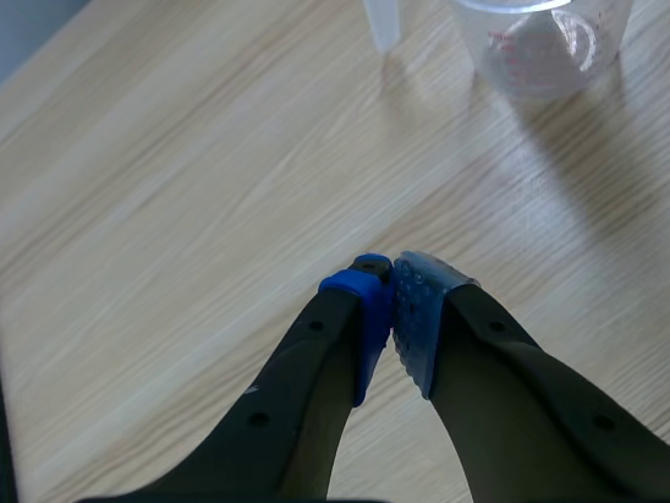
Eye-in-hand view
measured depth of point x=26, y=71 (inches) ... 19
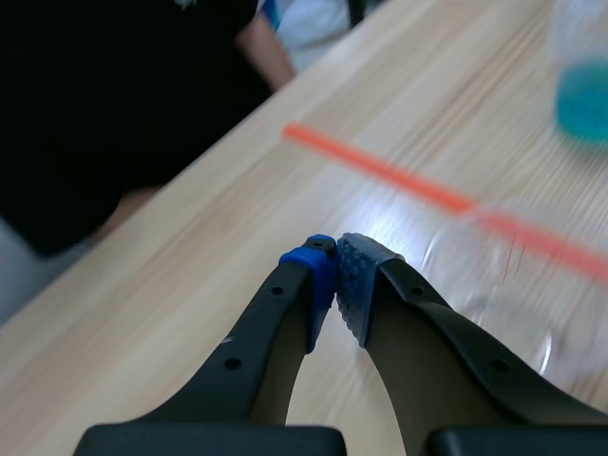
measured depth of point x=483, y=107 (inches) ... 15
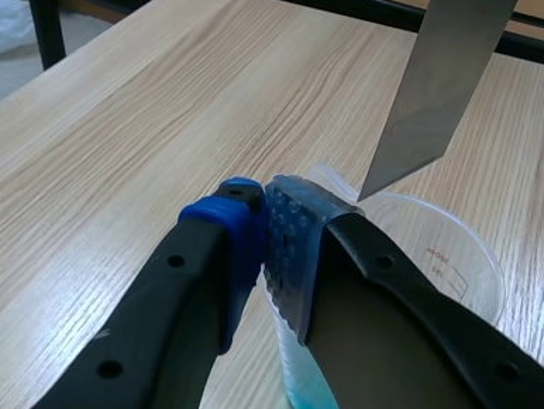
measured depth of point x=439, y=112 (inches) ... 8
